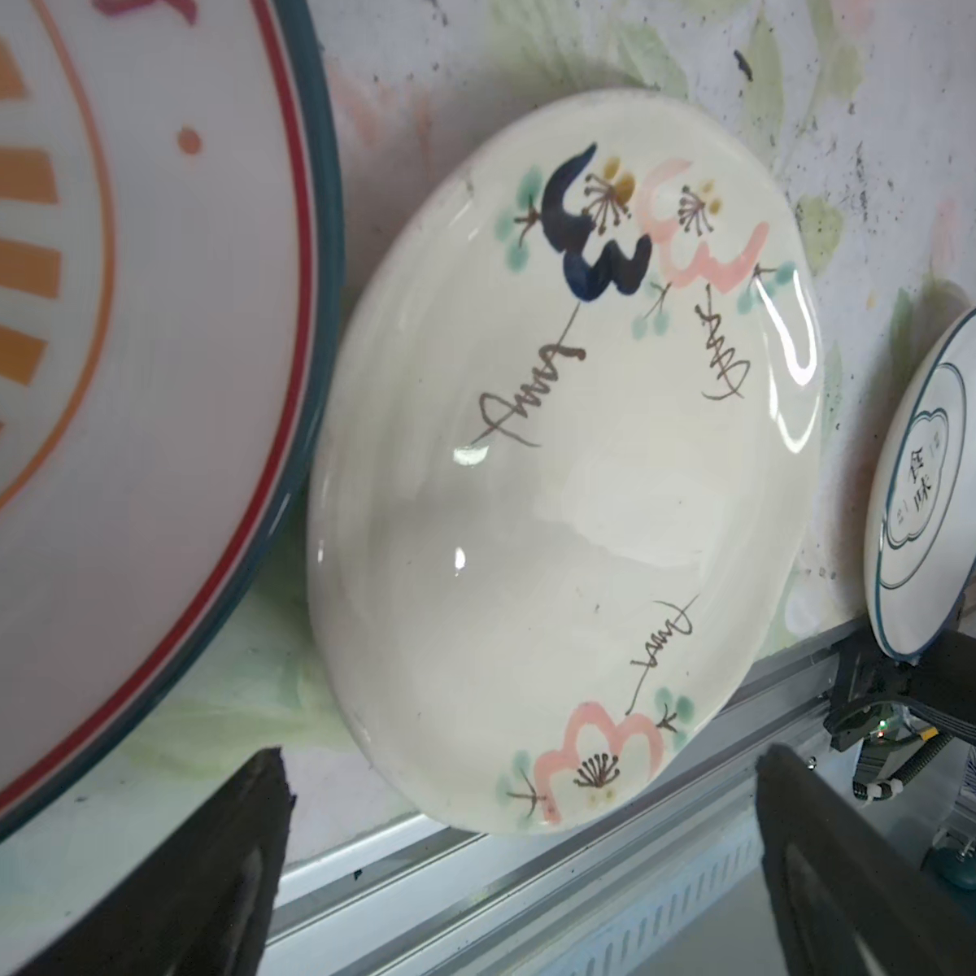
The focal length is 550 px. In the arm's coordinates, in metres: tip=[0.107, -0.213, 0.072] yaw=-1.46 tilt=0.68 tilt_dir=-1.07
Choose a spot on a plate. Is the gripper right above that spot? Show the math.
Plate: at (564, 469)
Going straight down, the gripper lands at: (405, 663)
Offset right in the picture ≈ 0.062 m
Offset up in the picture ≈ 0.032 m
Picture right, in the arm's axes = (cos(yaw), sin(yaw)) = (cos(-1.46), sin(-1.46)) = (0.111, -0.994)
Picture up, in the arm's axes = (-sin(yaw), cos(yaw)) = (0.994, 0.111)
Move = offset right * picture right + offset up * picture up = 0.062 * (0.111, -0.994) + 0.032 * (0.994, 0.111) = (0.039, -0.058) m
Goal = tip + move = (0.107, -0.213) + (0.039, -0.058) = (0.146, -0.271) m
Distance to move = sqrt(0.039^2 + (-0.058)^2) = 0.070 m
Lined up (within 0.02 m)? 0.070 >= 0.02, so no
